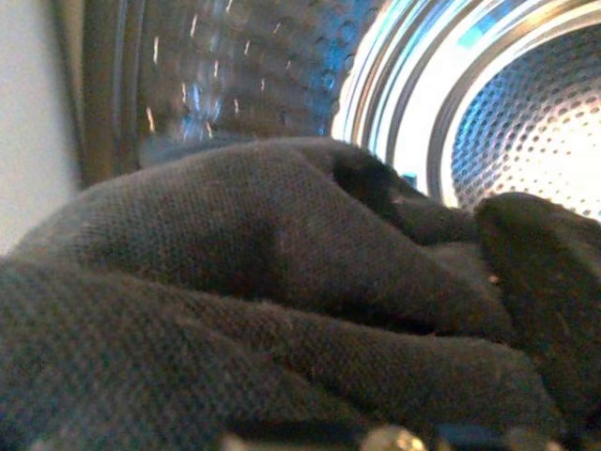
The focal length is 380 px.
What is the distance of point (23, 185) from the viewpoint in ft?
0.60

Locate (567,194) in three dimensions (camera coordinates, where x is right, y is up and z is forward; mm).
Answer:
(306, 30, 435)

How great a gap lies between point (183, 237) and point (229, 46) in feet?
1.22

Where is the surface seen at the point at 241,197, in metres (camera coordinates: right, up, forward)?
(-0.010, 0.004, 0.063)

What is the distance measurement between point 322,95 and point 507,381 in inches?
18.55

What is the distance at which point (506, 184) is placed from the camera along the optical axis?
48.7 centimetres

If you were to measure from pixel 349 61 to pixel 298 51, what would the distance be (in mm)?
74

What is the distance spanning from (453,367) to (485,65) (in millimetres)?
544

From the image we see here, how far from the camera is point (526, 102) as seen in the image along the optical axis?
0.47m

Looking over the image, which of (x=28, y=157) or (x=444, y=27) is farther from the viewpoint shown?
(x=444, y=27)

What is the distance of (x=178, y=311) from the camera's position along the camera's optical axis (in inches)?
2.67

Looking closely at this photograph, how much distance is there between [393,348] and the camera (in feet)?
0.20

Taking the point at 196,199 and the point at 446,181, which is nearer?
the point at 196,199

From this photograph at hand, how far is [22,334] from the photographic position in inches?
2.38

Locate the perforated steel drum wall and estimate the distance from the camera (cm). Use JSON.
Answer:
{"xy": [535, 141], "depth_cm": 45.7}

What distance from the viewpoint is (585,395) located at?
0.06 metres

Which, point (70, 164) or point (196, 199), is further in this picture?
point (70, 164)

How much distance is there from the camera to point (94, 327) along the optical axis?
0.06 metres
